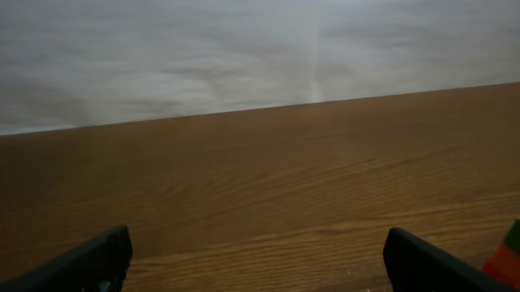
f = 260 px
EE vertical move in image to aim at the orange-red cube seen at (x=500, y=268): down
tool tip to the orange-red cube seen at (x=500, y=268) along axis: 9.4 cm
